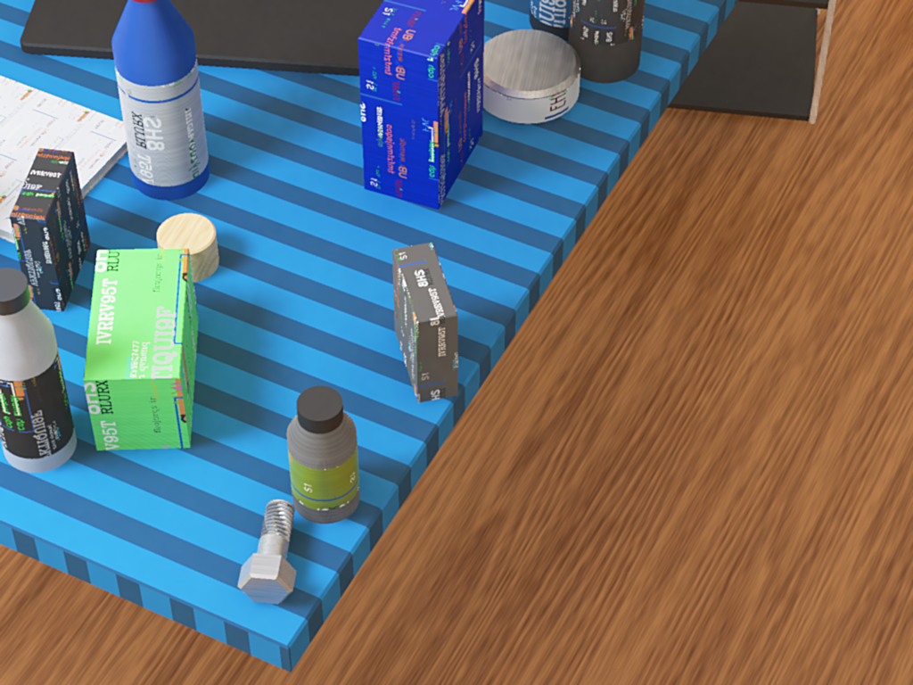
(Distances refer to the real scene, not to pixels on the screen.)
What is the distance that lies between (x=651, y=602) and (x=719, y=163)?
76.5 centimetres

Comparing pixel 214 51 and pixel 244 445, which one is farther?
pixel 214 51

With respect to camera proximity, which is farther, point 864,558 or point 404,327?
point 864,558

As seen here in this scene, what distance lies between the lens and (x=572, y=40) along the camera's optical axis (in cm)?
169.3

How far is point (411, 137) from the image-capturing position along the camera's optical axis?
5.111ft

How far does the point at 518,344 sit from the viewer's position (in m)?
2.700

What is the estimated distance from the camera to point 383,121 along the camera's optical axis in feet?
5.108

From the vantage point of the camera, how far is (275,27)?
68.23 inches

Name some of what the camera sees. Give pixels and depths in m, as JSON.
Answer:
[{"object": "bottle", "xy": [323, 458], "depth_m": 1.348}]

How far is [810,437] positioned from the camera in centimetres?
259.5

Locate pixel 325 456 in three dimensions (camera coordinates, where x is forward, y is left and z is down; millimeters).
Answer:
(1347, 84, 74)

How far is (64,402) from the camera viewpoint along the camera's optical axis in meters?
1.403

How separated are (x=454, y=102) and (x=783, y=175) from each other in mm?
1433

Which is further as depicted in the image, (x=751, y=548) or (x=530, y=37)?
(x=751, y=548)

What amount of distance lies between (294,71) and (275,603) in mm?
532

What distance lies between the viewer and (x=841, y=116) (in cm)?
300.2

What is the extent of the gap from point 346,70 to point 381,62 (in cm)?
19.3

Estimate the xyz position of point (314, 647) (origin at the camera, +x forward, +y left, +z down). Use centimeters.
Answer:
(238.2, 16.3, 34.9)
